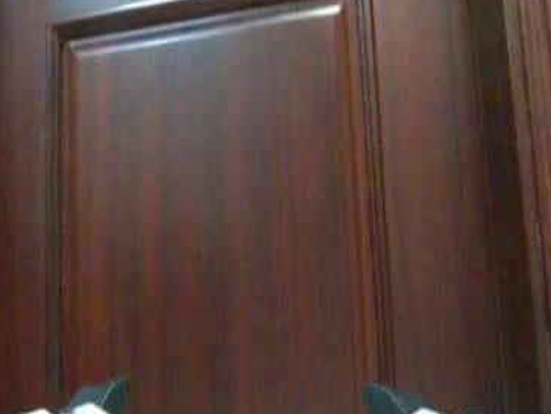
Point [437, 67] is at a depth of 25.1 inches.
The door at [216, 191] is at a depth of 25.6 inches.
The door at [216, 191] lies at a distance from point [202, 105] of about 3.6 inches.
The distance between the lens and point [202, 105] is 26.2 inches.
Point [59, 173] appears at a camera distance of 26.5 inches.
